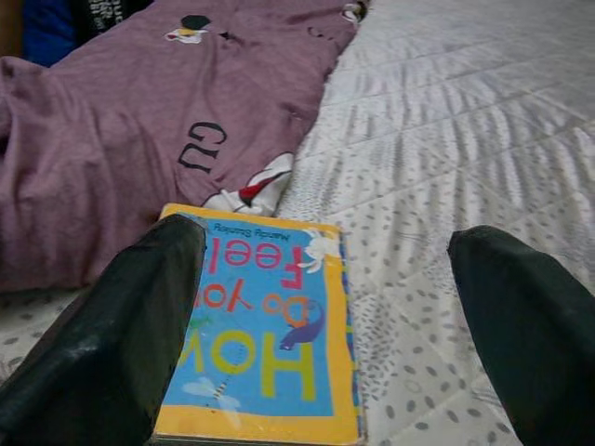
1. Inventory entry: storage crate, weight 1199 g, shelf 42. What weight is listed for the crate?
The listed weight is 1199 g.
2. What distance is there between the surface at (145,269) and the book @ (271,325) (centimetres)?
22.2 cm
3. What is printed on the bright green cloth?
The cloth is purple, not green; it has dark letters and cartoon-like figures.
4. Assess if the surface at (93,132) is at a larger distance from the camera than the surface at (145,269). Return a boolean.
True
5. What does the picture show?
A colourful children's book lies upside down to the camera on a white quilted surface with a small dark pattern, beside a crumpled purple printed cloth, with two dark gripper fingers in the foreground.
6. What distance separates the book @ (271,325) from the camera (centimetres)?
28.0 cm
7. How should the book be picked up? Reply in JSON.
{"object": "book", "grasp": "pinch one edge across its thickness", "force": "gentle but firm", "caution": "avoid catching the fabric nearby"}
